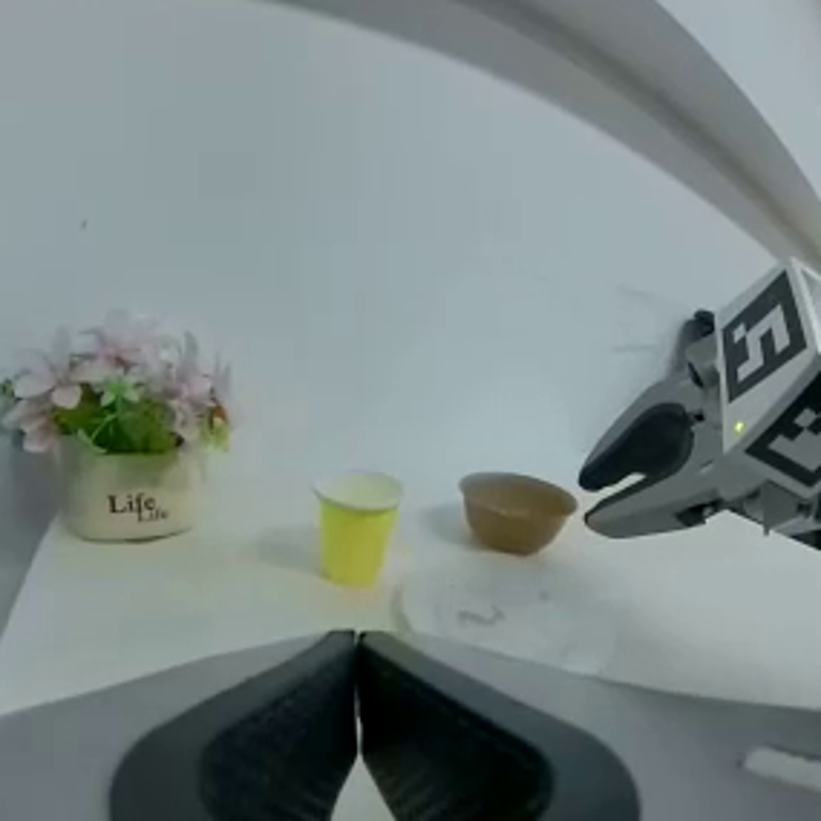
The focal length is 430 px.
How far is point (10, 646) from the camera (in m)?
0.216
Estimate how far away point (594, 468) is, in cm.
29.2
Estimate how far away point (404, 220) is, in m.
0.513
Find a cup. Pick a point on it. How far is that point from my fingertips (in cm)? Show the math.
Where the fingertips would meet: at (382, 621), depth ≈ 11.0 cm
Cup: at (361, 519), depth ≈ 30.9 cm
Forward = object depth - fingertip depth = 30.9 - 11.0 = 19.9 cm
Right of the fingertips ≈ -0.1 cm
Down from the fingertips ≈ 1.8 cm
Distance = √(forward² + right² + down²) = √(19.9² + (-0.1)² + 1.8²) = 20.0 cm
